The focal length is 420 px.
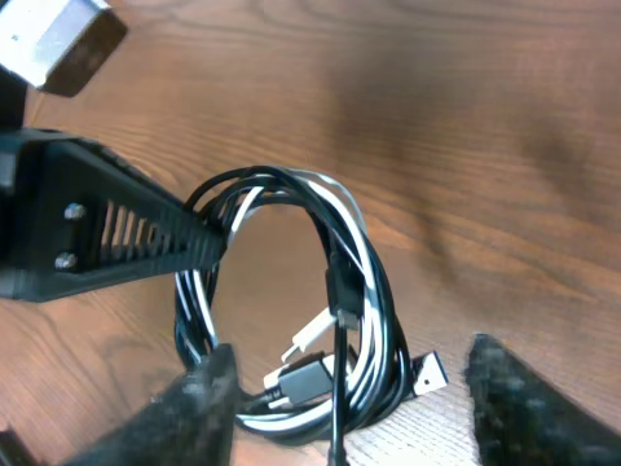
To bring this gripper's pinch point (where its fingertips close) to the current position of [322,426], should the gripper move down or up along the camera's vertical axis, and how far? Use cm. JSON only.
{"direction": "down", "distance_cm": 4.0}

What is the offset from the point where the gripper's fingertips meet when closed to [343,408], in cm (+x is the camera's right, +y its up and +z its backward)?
(0.5, -2.7, -5.3)

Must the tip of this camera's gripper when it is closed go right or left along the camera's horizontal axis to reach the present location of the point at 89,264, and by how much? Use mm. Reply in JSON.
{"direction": "left", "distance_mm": 100}

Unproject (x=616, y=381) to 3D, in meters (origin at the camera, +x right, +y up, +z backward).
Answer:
(0.180, -0.087, -0.231)

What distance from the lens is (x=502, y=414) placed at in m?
0.077

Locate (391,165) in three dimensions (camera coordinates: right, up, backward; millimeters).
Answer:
(71, 59, -359)

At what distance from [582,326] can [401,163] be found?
183 mm

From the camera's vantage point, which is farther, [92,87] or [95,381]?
[92,87]

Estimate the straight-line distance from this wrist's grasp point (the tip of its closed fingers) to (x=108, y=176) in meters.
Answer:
0.136

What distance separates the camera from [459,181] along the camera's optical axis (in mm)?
319

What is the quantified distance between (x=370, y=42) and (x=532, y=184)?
0.220 m

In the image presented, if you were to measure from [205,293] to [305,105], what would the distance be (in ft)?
0.920

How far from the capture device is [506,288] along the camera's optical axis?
10.99 inches

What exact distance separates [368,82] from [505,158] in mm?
159

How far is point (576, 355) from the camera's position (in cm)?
24.6

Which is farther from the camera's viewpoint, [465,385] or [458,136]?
[458,136]

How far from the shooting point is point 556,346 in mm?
253

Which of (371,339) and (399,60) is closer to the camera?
(371,339)

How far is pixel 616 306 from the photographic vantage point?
0.240 metres

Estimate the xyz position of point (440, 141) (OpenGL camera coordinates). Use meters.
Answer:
(0.108, 0.075, -0.338)

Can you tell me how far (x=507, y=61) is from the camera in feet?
1.054

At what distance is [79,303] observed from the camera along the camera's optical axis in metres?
0.585

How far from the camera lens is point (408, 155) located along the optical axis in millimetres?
352

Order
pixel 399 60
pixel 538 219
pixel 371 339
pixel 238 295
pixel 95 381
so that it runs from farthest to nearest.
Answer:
pixel 95 381, pixel 238 295, pixel 399 60, pixel 538 219, pixel 371 339

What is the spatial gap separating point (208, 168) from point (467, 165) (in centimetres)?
30.4

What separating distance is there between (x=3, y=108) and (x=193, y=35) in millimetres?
480

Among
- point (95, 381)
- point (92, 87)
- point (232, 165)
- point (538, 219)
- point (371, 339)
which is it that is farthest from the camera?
point (92, 87)
